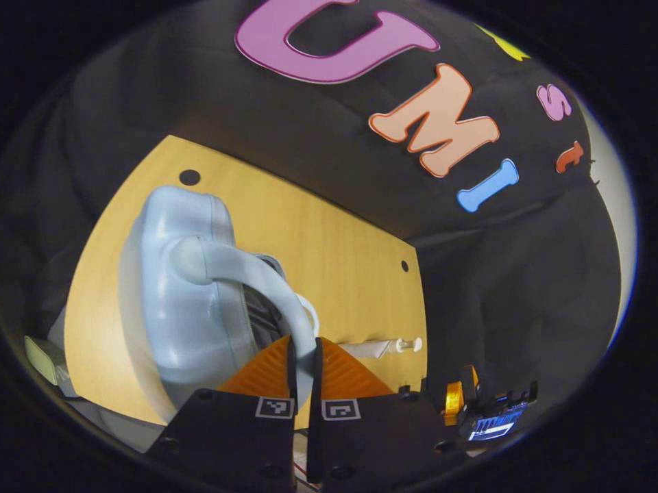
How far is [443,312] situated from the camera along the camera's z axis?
962 millimetres

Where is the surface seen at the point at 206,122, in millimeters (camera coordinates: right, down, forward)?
(-284, -345, 386)

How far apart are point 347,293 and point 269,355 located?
0.509 metres

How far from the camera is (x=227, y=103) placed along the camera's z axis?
1.135ft

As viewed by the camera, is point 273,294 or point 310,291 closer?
point 273,294

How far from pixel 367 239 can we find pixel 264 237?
406mm

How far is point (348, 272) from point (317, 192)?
297 mm

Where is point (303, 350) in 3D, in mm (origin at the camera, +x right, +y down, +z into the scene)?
(-14, 71, 117)

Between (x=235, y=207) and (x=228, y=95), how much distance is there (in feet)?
1.019

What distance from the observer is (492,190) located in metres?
0.593

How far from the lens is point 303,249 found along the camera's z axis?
0.572 metres

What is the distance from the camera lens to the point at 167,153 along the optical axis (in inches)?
16.12

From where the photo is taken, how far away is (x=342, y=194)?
2.202 feet

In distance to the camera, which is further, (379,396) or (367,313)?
(367,313)

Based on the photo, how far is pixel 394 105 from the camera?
36.6 centimetres

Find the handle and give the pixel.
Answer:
(256, 270)

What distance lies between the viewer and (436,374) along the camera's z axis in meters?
0.760

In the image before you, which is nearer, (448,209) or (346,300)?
(346,300)
